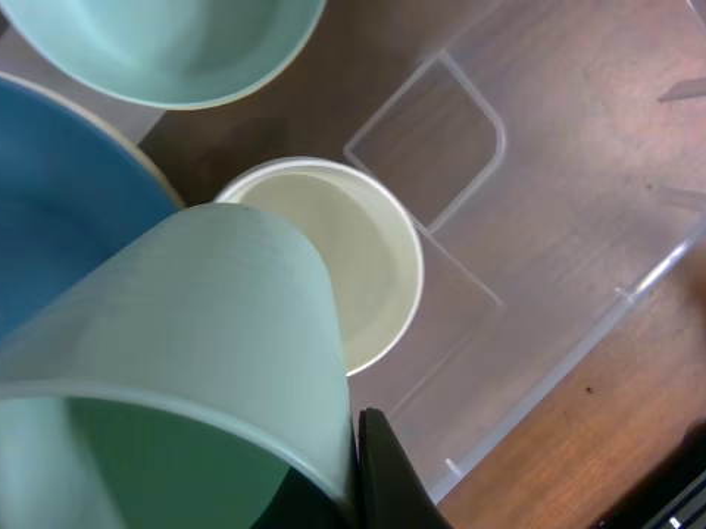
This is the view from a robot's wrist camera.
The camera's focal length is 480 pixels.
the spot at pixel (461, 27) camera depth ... 25 centimetres
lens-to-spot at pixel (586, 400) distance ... 33 centimetres
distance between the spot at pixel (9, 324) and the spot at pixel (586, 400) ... 35 centimetres
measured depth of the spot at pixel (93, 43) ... 20 centimetres
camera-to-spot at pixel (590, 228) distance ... 30 centimetres
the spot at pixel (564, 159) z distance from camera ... 28 centimetres
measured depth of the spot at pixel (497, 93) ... 27 centimetres
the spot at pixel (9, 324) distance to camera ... 22 centimetres
